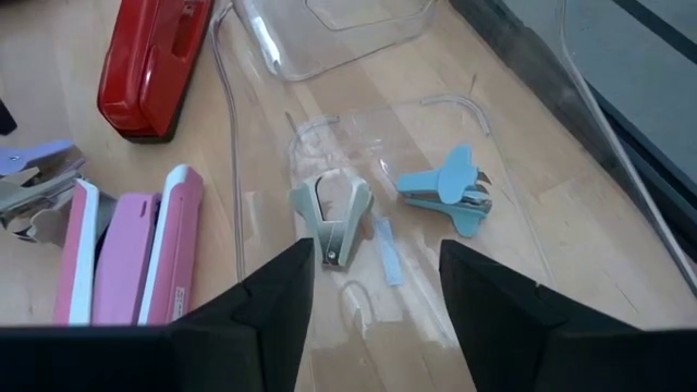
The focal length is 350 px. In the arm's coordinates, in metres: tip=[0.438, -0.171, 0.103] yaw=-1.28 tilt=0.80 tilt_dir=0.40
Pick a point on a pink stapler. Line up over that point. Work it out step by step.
Pink stapler: pixel (170, 268)
Going straight down, the gripper lands at: (385, 304)
Gap right in the image ~ -0.121 m
Gap up in the image ~ 0.017 m
Image right, in the arm's axes = (cos(yaw), sin(yaw)) = (cos(-1.28), sin(-1.28)) = (0.287, -0.958)
Image up, in the arm's axes = (-sin(yaw), cos(yaw)) = (0.958, 0.287)
Move = gap right * image right + gap up * image up = -0.121 * (0.287, -0.958) + 0.017 * (0.958, 0.287) = (-0.018, 0.121) m
Target = tip + move = (0.438, -0.171) + (-0.018, 0.121) = (0.420, -0.050) m
Distance to move = sqrt((-0.018)**2 + 0.121**2) = 0.122 m
Already lined up (within 0.02 m)? 0.122 >= 0.02, so no
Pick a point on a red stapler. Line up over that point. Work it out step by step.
Red stapler: pixel (160, 26)
Going straight down, the gripper lands at: (385, 304)
Gap right in the image ~ -0.157 m
Gap up in the image ~ 0.193 m
Image right, in the arm's axes = (cos(yaw), sin(yaw)) = (cos(-1.28), sin(-1.28)) = (0.287, -0.958)
Image up, in the arm's axes = (-sin(yaw), cos(yaw)) = (0.958, 0.287)
Move = gap right * image right + gap up * image up = -0.157 * (0.287, -0.958) + 0.193 * (0.958, 0.287) = (0.140, 0.206) m
Target = tip + move = (0.438, -0.171) + (0.140, 0.206) = (0.578, 0.035) m
Distance to move = sqrt(0.140**2 + 0.206**2) = 0.249 m
Already lined up (within 0.02 m)? 0.249 >= 0.02, so no
